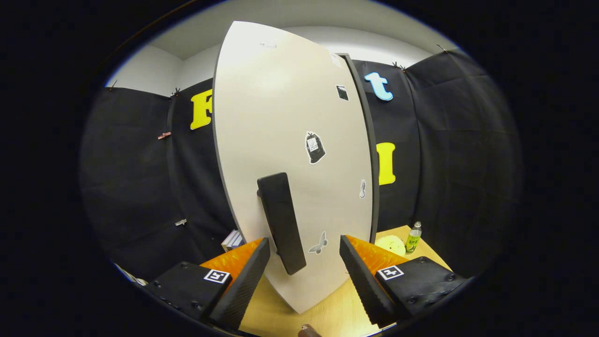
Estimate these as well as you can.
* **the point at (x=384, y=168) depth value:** 36 in.
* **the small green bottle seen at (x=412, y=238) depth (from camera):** 19 in.
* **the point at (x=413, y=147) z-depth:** 34 in.
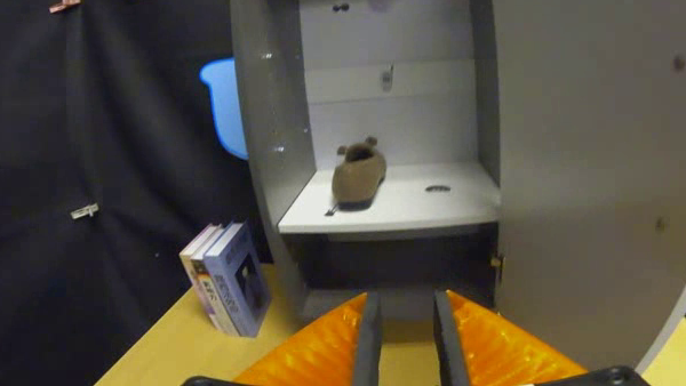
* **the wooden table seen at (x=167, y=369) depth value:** 24 in.
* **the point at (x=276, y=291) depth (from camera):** 34 in.
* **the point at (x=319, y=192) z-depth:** 25 in.
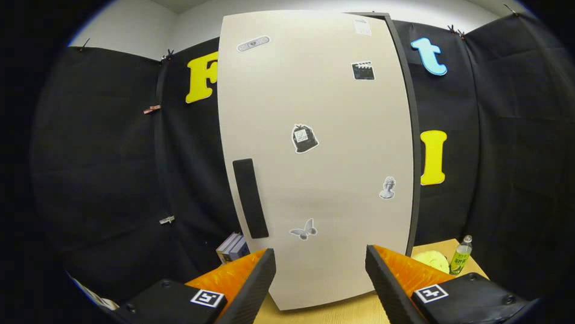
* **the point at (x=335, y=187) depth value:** 12 in.
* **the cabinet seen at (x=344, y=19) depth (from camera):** 11 in.
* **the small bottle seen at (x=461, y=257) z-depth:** 15 in.
